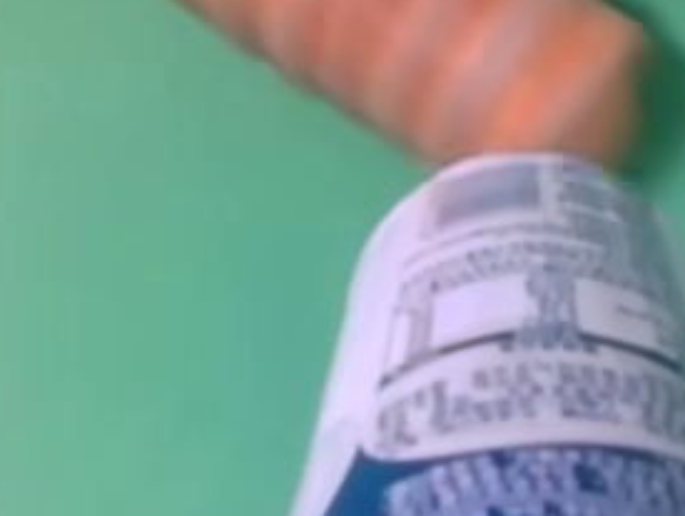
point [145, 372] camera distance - 41 cm
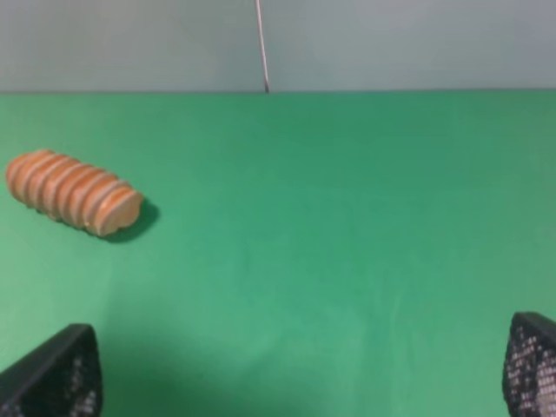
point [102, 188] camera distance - 51 cm
